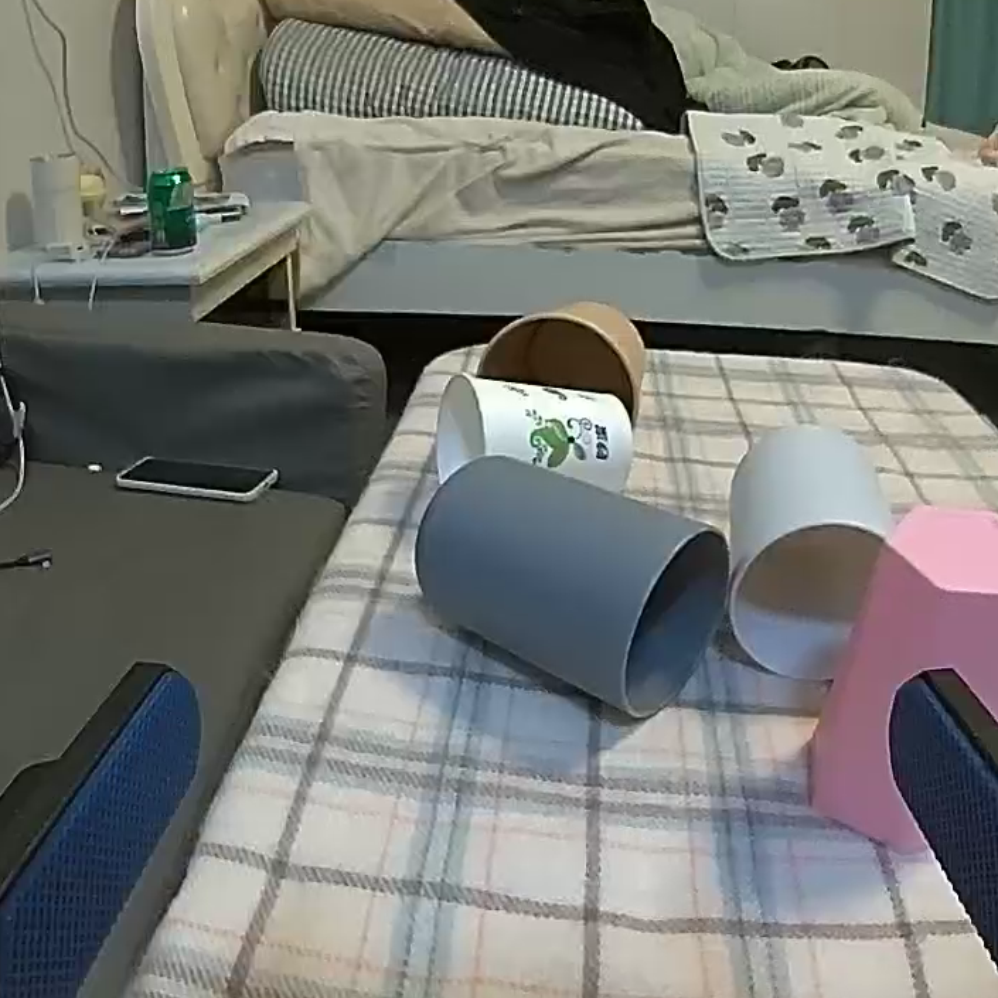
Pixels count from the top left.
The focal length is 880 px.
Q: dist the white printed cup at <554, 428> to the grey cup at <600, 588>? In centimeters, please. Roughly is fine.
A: Just about 14 centimeters.
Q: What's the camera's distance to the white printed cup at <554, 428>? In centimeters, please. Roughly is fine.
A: I'd say 41 centimeters.
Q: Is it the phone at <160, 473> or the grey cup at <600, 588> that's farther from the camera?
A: Looks like the phone.
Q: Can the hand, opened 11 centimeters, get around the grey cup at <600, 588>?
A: Yes
